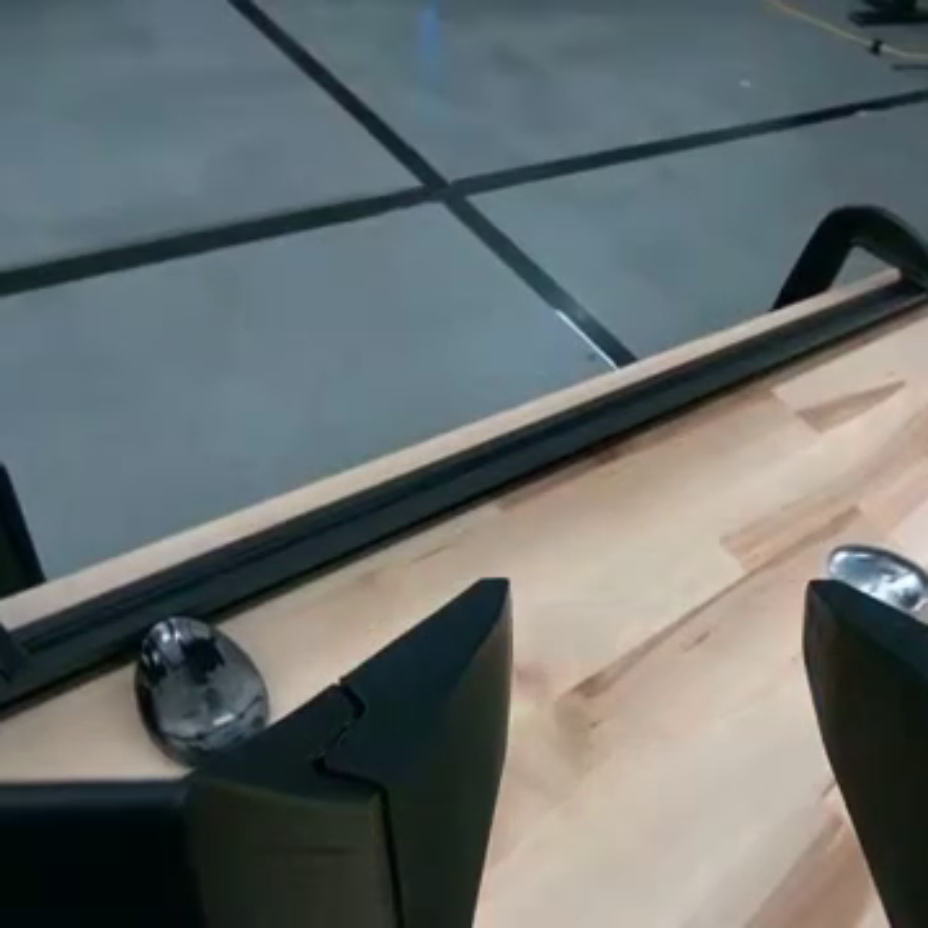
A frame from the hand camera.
Q: Shift the hand to face the shiny silver spoon at (x=199, y=686): how much over and up or down? Tell me briefly.
A: Move 13.8cm to the left and 10.5cm down.
Q: Is the shiny silver spoon at (x=199, y=686) beyond where the jaws end up after a 20cm advance along their pointing direction?
A: nope
